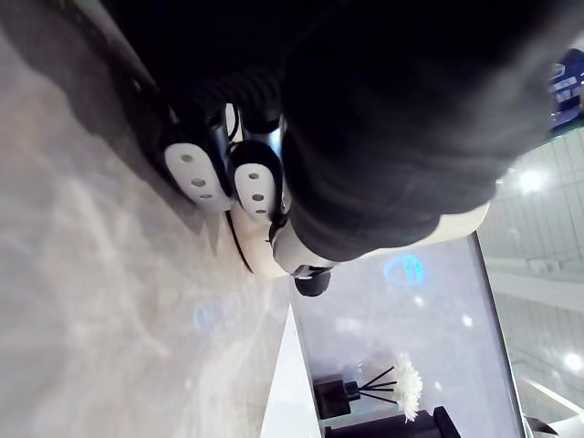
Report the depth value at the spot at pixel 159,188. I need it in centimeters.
~9.0 centimeters.

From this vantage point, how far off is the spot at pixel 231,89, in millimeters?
~70 millimeters.

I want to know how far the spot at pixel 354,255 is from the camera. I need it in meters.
~0.090 meters.

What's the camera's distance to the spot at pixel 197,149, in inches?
~3.3 inches.

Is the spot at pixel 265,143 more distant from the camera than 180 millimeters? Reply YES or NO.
NO.

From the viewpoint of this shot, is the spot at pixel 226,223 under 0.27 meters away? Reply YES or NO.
YES.

